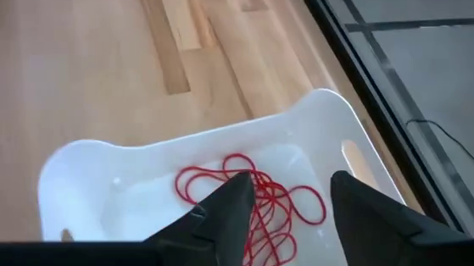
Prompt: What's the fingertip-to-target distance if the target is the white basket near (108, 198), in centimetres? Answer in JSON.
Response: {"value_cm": 16.2}

